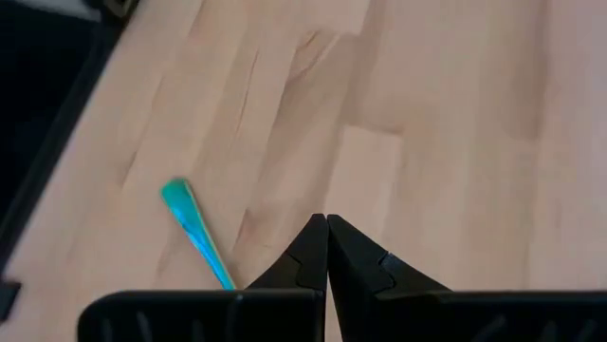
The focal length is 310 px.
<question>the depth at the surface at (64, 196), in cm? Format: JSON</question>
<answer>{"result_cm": 21.6}</answer>
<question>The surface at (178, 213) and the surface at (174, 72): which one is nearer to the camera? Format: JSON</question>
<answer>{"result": "surface at (178, 213)"}</answer>
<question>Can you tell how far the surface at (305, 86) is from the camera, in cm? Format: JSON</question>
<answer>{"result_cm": 23.0}</answer>
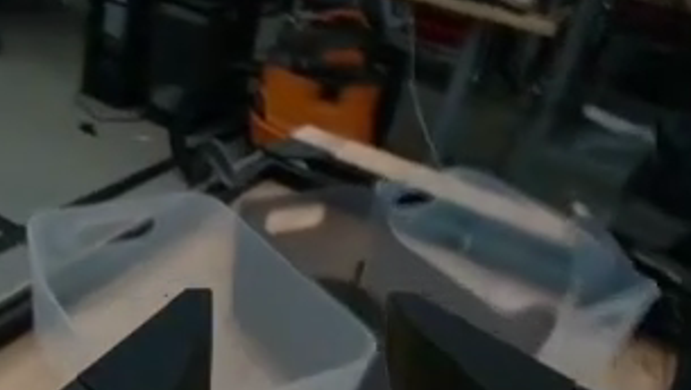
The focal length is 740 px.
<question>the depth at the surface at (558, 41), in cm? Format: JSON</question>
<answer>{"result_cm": 283.7}</answer>
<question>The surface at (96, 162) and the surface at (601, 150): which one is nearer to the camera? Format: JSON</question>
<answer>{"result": "surface at (96, 162)"}</answer>
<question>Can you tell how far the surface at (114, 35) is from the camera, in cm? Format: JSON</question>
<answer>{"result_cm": 295.9}</answer>
